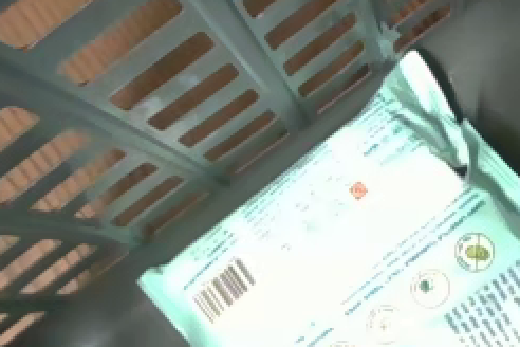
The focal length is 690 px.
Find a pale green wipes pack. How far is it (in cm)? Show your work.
Pixel: (400, 214)
Edges: (279, 176), (410, 333)
Span in pixels = √((410 − 279)² + (333 − 176)²) = 204 px
Real span ≈ 7.0 cm
Distance from the camera = focal length × real span ÷ span in pixels = 690 × 7.0 ÷ 204 = 23.7 cm
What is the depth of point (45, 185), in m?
0.162
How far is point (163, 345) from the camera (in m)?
0.257
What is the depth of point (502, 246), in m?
0.230
